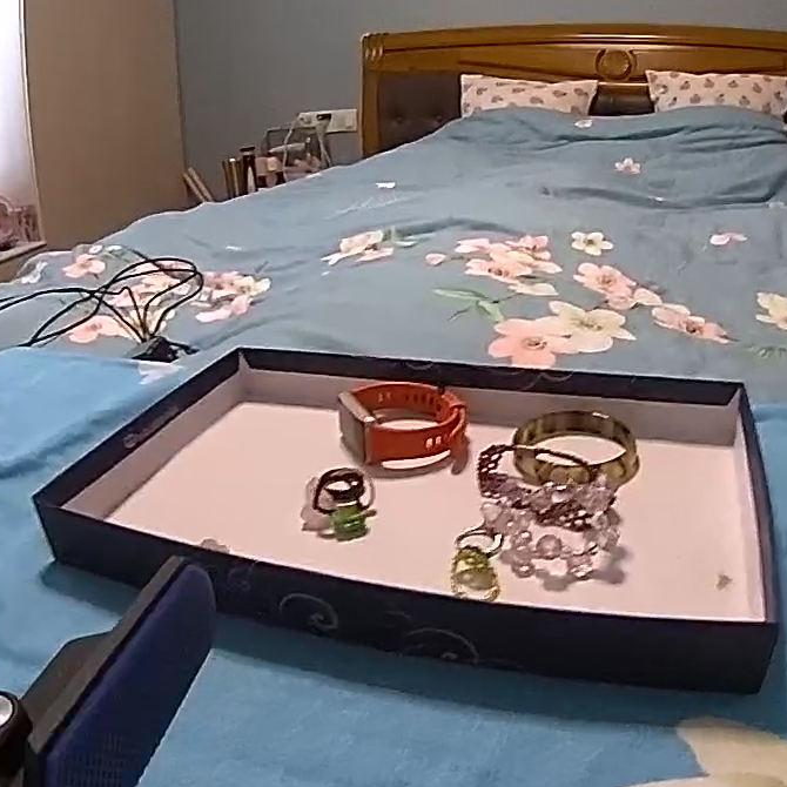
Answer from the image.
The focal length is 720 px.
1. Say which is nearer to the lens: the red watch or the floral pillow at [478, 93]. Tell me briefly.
The red watch sits closer.
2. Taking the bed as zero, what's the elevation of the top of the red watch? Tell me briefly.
It reaches 2.4 centimeters.
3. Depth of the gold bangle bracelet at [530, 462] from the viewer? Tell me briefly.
Around 33.8 centimeters.
